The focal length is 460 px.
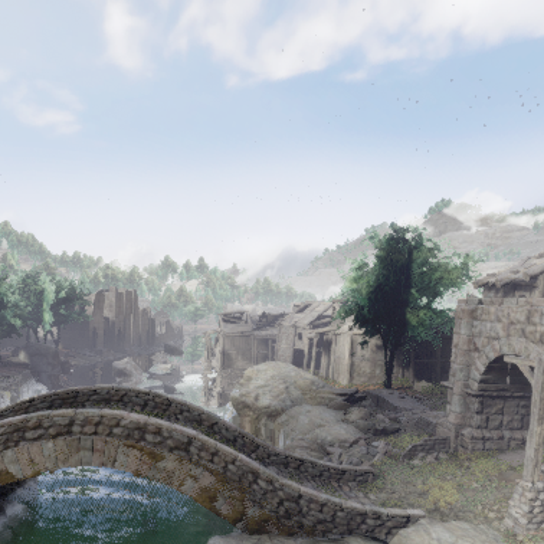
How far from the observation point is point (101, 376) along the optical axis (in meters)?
59.1

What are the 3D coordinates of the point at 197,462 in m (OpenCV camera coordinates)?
(-2.19, 5.68, 12.77)

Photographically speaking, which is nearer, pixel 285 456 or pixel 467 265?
pixel 285 456

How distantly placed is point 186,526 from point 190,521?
1.32 feet

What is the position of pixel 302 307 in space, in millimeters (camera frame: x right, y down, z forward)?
(3871, 5258, 63538)

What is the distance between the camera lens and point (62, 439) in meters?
12.0

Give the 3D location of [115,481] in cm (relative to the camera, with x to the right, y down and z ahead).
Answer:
(-733, 988, 1967)

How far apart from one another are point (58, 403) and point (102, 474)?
727 cm

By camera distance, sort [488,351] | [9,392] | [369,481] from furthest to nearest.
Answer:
[9,392]
[488,351]
[369,481]

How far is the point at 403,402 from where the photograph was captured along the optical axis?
29.3 meters

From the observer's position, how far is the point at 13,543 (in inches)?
484

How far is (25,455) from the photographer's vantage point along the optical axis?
11.7 meters

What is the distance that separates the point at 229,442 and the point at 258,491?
373 centimetres

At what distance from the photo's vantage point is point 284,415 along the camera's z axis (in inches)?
1144

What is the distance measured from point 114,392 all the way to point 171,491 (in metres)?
5.95

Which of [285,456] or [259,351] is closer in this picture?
[285,456]

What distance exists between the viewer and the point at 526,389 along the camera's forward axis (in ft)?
64.2

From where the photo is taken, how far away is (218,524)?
14.9 metres

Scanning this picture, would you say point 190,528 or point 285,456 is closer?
point 190,528

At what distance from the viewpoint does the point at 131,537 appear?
14.4m

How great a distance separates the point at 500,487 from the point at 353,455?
6.53m

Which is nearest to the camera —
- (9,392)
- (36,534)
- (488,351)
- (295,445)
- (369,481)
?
(36,534)

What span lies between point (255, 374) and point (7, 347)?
4950 centimetres
